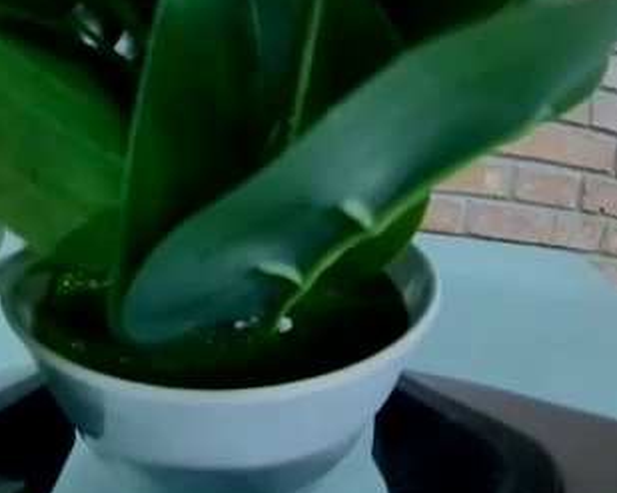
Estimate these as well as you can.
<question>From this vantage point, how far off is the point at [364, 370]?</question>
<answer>0.048m</answer>
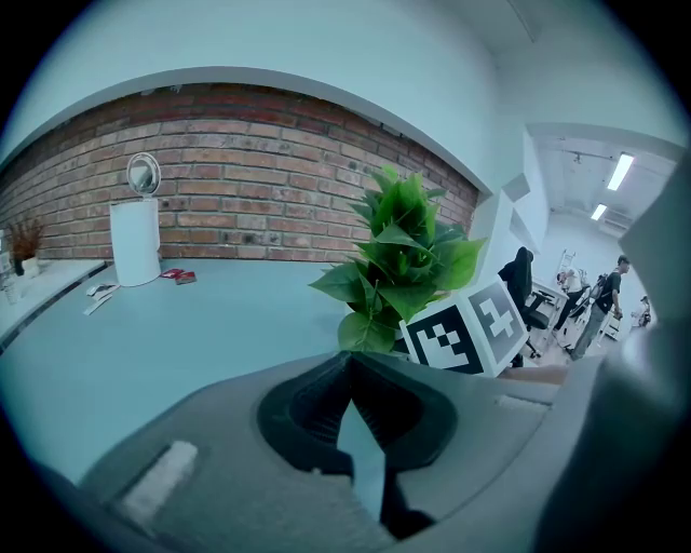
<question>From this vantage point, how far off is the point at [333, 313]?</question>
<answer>0.352m</answer>
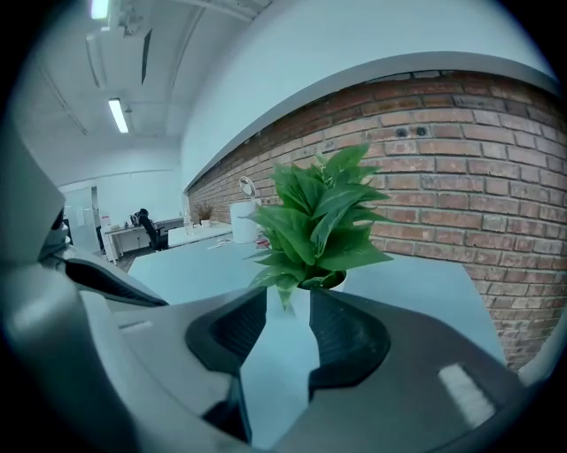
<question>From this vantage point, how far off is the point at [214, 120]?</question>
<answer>0.965m</answer>
